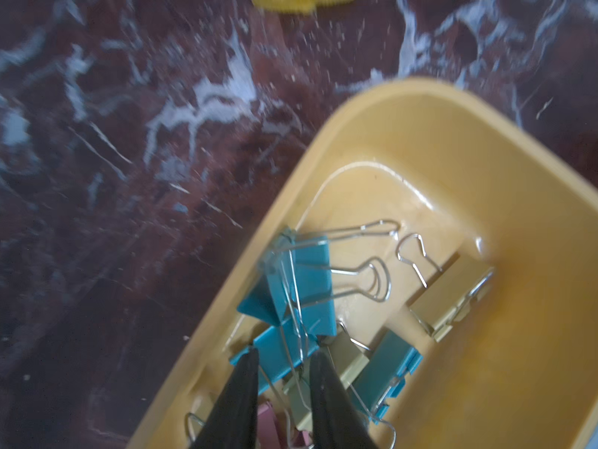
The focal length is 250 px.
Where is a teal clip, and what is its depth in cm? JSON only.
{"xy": [380, 382], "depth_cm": 14.5}
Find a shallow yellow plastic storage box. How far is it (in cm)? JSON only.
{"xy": [417, 156], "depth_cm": 14.7}
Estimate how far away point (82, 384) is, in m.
0.16
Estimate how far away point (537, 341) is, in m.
0.14
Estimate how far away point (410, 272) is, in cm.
16.8
